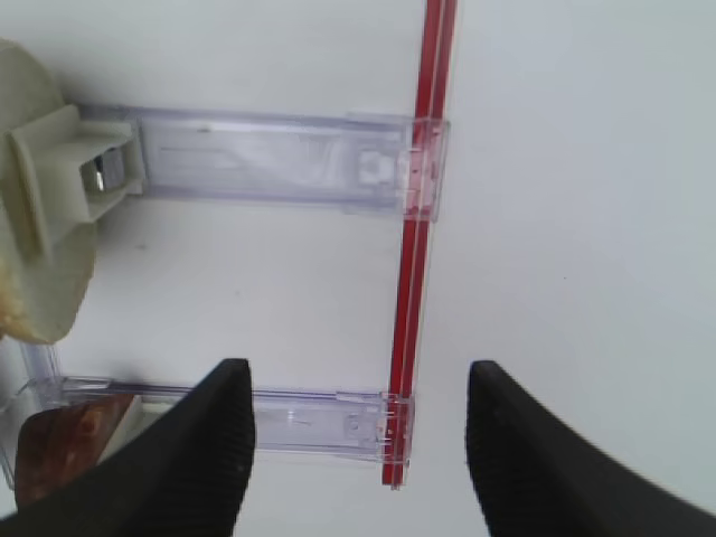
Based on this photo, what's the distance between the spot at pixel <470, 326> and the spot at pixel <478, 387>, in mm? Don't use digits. one hundred thirty millimetres
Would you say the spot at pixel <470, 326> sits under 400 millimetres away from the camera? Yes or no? yes
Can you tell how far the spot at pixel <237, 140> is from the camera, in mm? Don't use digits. two hundred millimetres
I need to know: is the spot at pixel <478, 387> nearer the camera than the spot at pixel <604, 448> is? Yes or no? yes
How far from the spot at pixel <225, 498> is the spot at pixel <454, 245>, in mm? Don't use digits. one hundred forty-one millimetres
